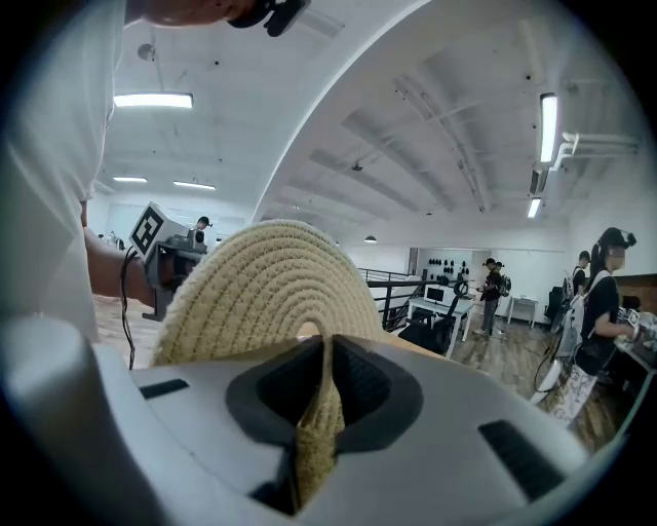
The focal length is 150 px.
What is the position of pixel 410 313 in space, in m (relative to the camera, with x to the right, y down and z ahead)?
(1.238, 0.793, 2.087)

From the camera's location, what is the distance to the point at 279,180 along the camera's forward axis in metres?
1.79

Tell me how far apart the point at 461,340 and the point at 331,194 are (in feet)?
17.93

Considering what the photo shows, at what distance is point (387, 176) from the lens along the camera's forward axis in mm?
3938

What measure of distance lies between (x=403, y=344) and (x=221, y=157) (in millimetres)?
5200

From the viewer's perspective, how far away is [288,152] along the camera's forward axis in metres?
1.22

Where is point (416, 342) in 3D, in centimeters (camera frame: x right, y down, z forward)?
(95.4, 87.6, 141.3)

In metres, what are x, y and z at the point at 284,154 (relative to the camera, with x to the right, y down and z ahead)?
(-0.395, -0.996, 1.264)

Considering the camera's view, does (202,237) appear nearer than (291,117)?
Yes

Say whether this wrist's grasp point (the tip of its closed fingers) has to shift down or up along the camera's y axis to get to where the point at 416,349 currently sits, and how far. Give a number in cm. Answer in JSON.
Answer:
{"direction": "down", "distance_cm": 46.1}

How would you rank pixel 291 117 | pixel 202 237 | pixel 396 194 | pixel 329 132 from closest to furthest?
pixel 202 237, pixel 329 132, pixel 291 117, pixel 396 194

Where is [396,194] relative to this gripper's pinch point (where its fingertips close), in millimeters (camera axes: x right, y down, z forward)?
(2435, -2357, 4797)

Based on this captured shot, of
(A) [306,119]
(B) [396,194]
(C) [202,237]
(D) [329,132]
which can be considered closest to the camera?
(C) [202,237]

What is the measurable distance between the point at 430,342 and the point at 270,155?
4.71 m

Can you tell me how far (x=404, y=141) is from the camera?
94.11 inches

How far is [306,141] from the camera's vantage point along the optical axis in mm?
1072

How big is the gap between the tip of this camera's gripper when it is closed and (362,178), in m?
4.88

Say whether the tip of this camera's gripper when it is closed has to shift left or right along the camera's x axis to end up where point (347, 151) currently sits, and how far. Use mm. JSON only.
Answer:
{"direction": "right", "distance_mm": 477}

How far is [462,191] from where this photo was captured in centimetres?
343.3

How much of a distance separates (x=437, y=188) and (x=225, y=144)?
5769 millimetres

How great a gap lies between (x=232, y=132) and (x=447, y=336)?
4.91 meters

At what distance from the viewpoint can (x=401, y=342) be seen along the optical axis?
2.769ft

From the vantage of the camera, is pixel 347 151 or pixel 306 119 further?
pixel 347 151

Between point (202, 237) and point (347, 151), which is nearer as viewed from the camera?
point (202, 237)

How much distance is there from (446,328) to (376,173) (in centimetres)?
407.8

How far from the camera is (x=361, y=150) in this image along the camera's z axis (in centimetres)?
298.3

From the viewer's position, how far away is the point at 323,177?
433.4cm
